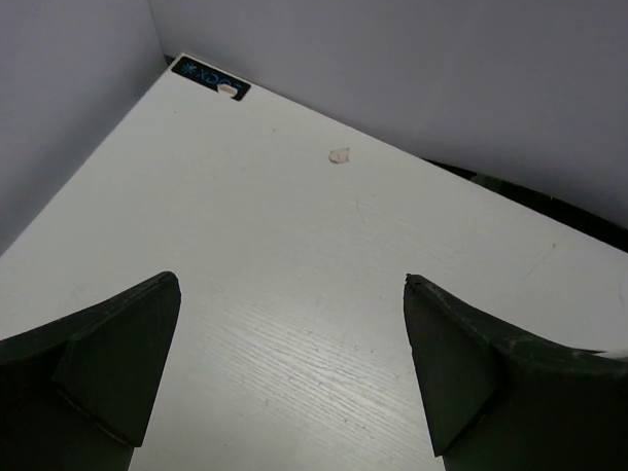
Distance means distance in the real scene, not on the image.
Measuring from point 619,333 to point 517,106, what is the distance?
0.286 meters

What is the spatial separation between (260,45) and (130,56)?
0.580 feet

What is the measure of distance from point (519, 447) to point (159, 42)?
2.094ft

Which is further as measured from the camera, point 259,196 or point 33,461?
point 259,196

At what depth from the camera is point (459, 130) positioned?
20.22 inches

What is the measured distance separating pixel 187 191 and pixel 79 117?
0.548 feet

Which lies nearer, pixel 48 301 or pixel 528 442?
pixel 528 442

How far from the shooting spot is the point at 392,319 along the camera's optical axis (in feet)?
1.450

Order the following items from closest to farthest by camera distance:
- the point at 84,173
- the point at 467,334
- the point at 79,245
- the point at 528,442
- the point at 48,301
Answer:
the point at 528,442
the point at 467,334
the point at 48,301
the point at 79,245
the point at 84,173

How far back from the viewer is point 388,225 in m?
0.489

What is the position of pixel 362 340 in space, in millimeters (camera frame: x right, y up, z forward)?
(52, -112, 428)

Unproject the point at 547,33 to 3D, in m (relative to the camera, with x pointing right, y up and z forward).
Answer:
(0.220, 0.191, 0.384)

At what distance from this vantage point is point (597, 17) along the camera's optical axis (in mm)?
358

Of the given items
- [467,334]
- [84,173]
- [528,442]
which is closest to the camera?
[528,442]

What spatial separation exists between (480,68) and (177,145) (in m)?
0.362

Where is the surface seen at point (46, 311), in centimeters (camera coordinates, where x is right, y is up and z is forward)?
(-27.3, -7.7, 40.2)

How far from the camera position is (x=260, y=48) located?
514 millimetres

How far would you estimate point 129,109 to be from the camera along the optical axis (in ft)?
1.811

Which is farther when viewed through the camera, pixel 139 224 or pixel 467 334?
pixel 139 224

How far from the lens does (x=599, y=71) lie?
0.394 m

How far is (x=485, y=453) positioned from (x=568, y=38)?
1.399ft

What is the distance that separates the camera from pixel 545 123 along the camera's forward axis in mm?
464

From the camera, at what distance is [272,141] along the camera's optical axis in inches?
20.47
